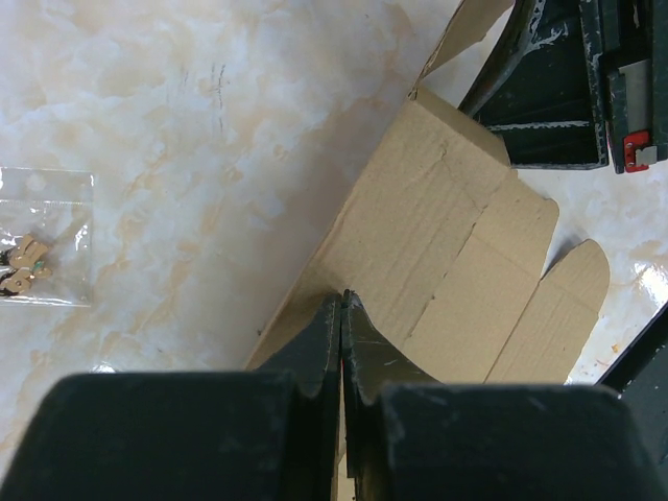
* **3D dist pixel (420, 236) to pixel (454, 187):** 2.3 centimetres
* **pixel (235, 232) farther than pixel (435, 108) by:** 7.1 centimetres
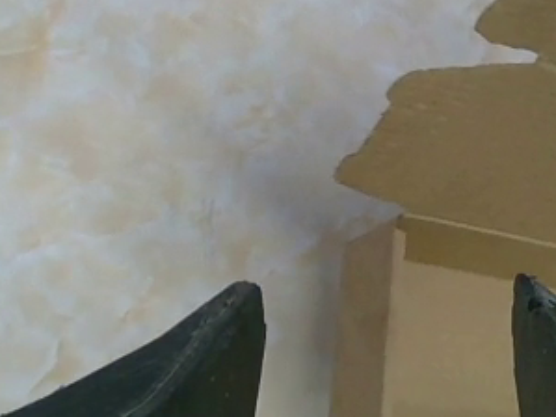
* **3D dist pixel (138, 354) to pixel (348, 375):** 22.1 centimetres
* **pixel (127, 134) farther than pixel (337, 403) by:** 9.1 centimetres
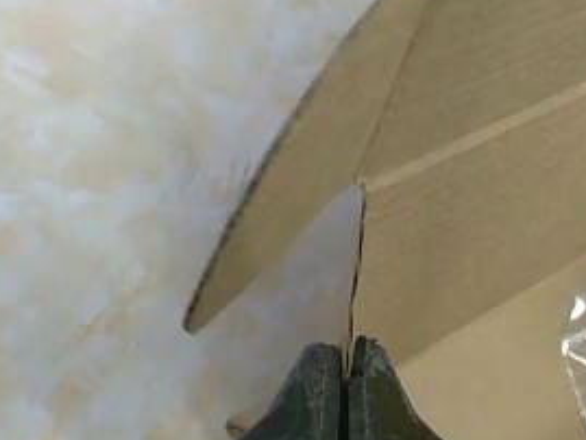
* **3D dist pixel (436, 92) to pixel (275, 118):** 19.3 centimetres
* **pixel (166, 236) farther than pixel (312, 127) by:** 17.8 centimetres
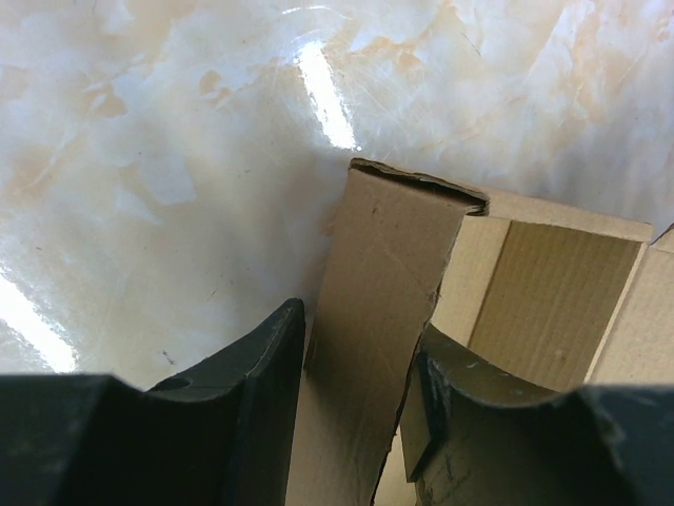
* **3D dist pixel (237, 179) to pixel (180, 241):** 2.6 centimetres
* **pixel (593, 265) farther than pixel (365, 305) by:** 4.3 centimetres
